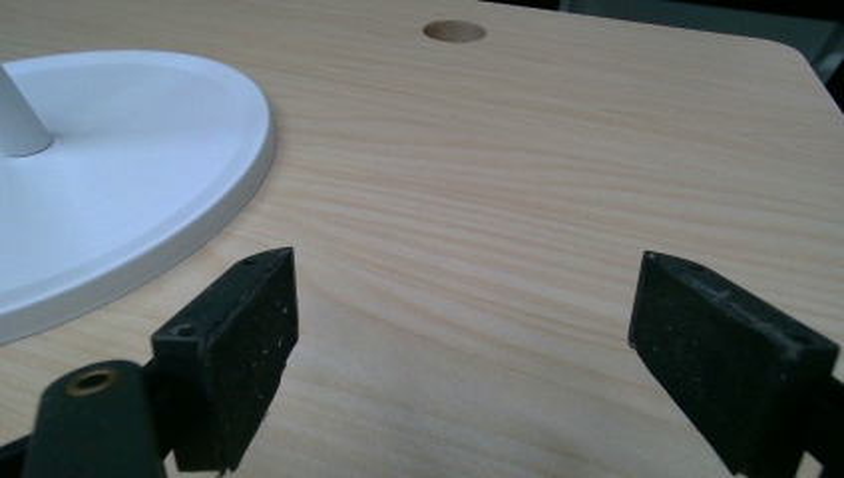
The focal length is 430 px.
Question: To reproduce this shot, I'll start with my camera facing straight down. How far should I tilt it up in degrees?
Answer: 45 degrees

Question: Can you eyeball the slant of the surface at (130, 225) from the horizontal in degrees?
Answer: 1 degree

